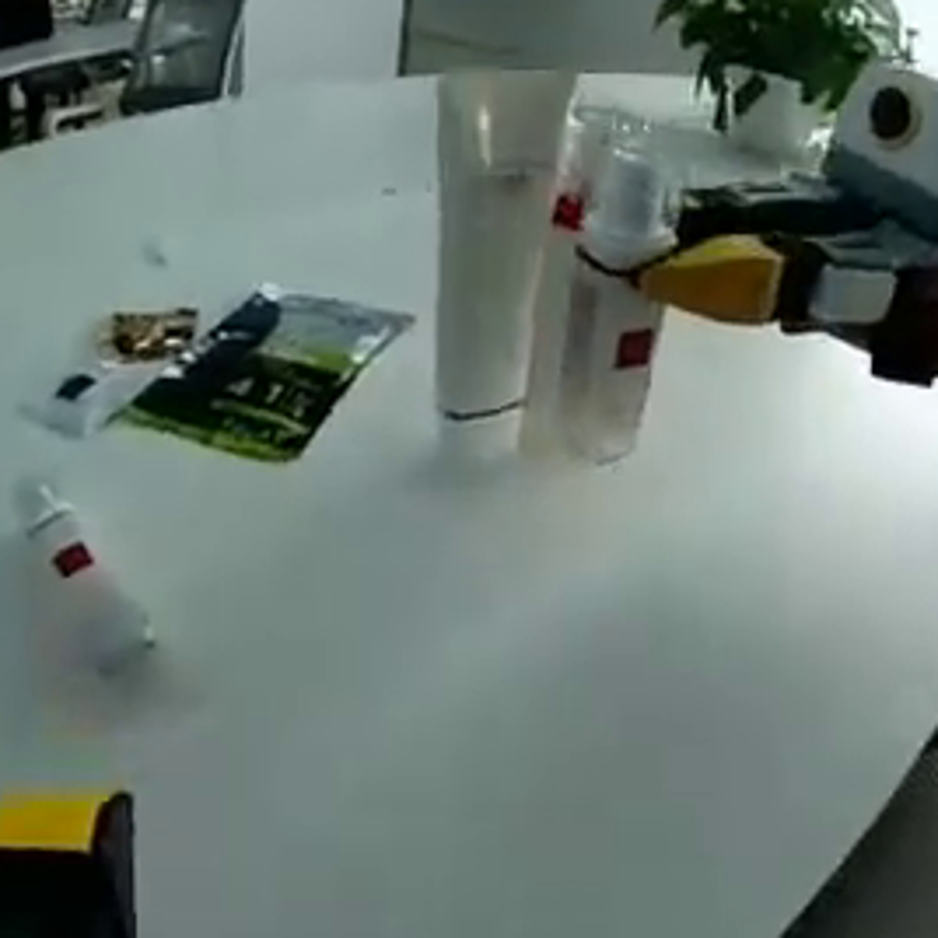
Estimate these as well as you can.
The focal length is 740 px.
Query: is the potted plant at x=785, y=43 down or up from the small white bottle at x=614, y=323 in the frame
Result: up
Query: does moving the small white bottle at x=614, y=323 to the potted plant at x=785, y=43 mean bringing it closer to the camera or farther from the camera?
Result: farther
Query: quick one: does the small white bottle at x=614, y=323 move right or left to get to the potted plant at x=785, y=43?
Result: right
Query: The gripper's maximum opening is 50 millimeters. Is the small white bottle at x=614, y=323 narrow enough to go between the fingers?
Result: yes
